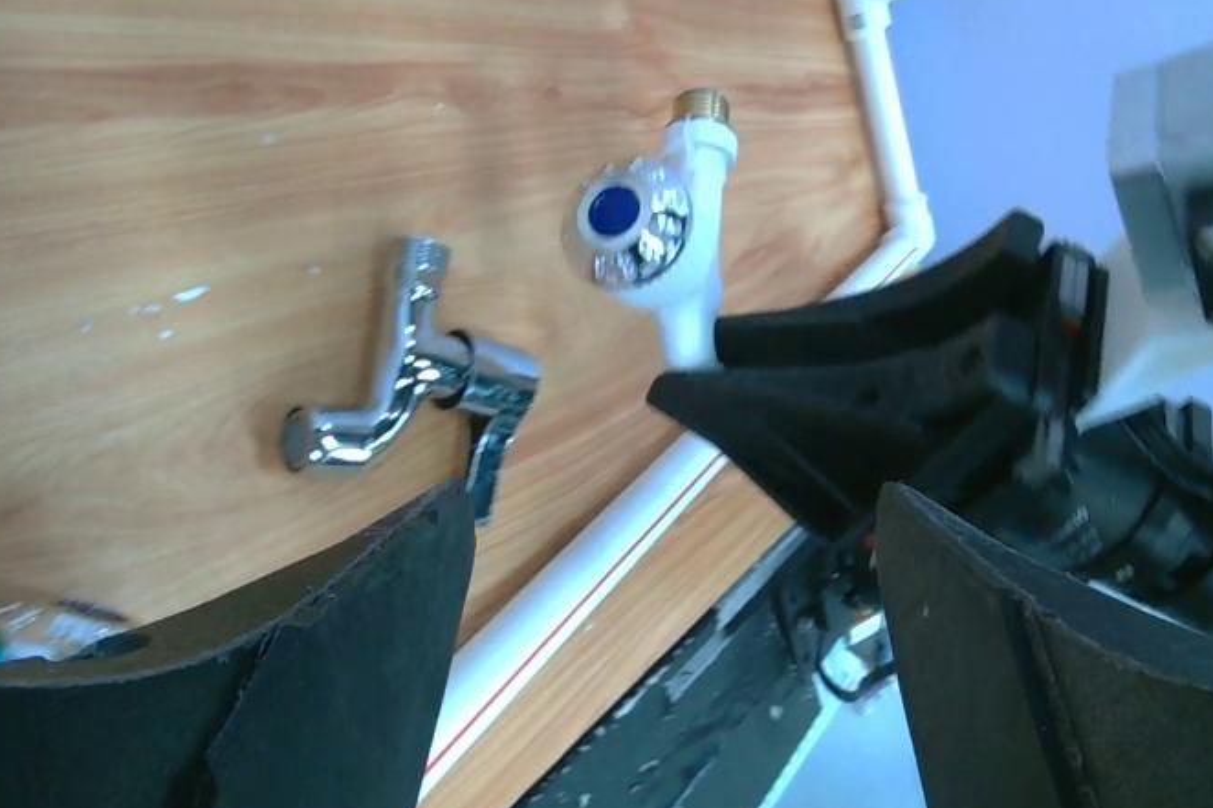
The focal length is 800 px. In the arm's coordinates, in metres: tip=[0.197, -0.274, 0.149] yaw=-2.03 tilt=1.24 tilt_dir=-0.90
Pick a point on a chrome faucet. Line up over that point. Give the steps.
Chrome faucet: pixel (457, 369)
Where the gripper would land: (288, 496)
Offset right in the image: about 0.041 m
Offset up in the image: about 0.044 m
Image right, in the arm's axes = (cos(yaw), sin(yaw)) = (cos(-2.03), sin(-2.03)) = (-0.443, -0.896)
Image up, in the arm's axes = (-sin(yaw), cos(yaw)) = (0.896, -0.443)
Move = offset right * image right + offset up * image up = 0.041 * (-0.443, -0.896) + 0.044 * (0.896, -0.443) = (0.021, -0.056) m
Target = tip + move = (0.197, -0.274) + (0.021, -0.056) = (0.218, -0.330) m
Distance to move = sqrt(0.021^2 + (-0.056)^2) = 0.060 m
Lined up before the move (within 0.02 m)? 0.060 >= 0.02, so no
